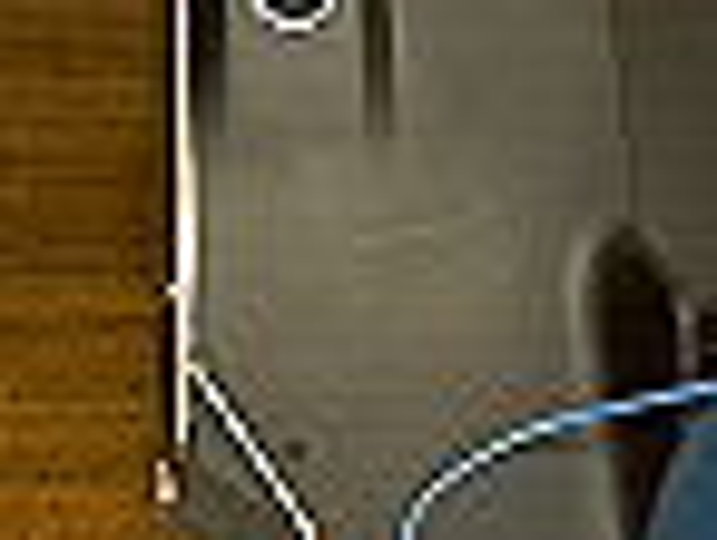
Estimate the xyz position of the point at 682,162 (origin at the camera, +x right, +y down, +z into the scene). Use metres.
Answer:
(0.192, -0.064, 0.509)

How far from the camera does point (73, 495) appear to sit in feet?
2.139

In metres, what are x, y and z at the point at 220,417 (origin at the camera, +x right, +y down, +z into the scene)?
(-0.061, 0.067, 0.417)

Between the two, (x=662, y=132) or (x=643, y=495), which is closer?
(x=643, y=495)

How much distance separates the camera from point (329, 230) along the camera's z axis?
44.2 cm

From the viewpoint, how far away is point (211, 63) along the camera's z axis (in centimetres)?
45.7

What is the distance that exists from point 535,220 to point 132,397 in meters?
0.393

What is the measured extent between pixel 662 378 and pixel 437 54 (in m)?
0.204

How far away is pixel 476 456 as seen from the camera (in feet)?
1.364

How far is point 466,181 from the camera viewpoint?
0.454m

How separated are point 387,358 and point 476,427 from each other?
0.054 metres

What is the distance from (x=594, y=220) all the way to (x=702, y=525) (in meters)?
0.348

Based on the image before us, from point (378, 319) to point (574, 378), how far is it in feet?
0.332

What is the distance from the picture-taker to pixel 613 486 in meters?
0.417

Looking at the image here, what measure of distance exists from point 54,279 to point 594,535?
0.421 meters

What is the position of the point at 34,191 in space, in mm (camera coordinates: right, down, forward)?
(-203, -50, 598)

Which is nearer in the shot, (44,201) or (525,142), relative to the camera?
(525,142)

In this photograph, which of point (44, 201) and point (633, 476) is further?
point (44, 201)

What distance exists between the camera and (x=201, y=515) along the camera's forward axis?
43.6cm

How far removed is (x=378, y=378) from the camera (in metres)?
0.425

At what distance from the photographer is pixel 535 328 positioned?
17.16 inches
